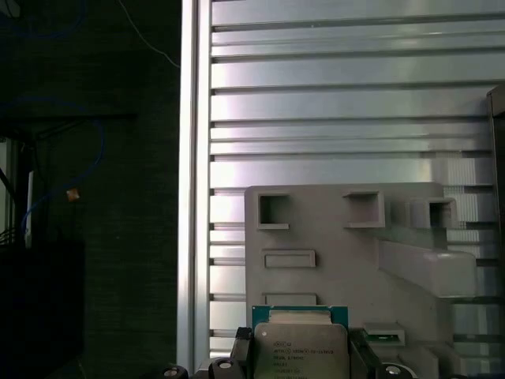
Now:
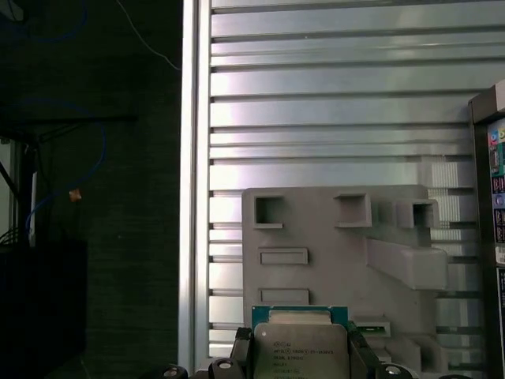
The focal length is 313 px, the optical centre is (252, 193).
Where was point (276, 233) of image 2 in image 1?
[281, 234]
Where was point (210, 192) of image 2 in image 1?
[211, 190]
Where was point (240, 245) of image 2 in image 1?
[242, 247]
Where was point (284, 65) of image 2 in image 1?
[289, 55]
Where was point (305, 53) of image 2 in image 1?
[312, 42]
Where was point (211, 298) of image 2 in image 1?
[211, 302]
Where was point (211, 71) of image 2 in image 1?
[211, 62]
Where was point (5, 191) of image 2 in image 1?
[3, 190]
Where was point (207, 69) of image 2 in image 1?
[208, 59]
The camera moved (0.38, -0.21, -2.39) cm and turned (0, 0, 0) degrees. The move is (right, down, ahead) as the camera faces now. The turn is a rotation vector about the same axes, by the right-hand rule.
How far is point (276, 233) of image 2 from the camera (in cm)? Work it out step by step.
Same point in image 1: (281, 234)
Lens distortion: small
With the camera's turn undone = (281, 234) rotated by (0, 0, 0) degrees = (281, 234)
Disparity in x = 281 − 276 = 5 px, too small to triangulate
Depth by eye ≈ 36.9 cm
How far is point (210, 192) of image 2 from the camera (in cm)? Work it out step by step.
Same point in image 1: (211, 190)
Lens distortion: small
With the camera's turn undone = (211, 190) rotated by (0, 0, 0) degrees = (211, 190)
Disparity in y = 190 − 192 = -2 px, too small to triangulate
Depth by eye ≈ 38.7 cm
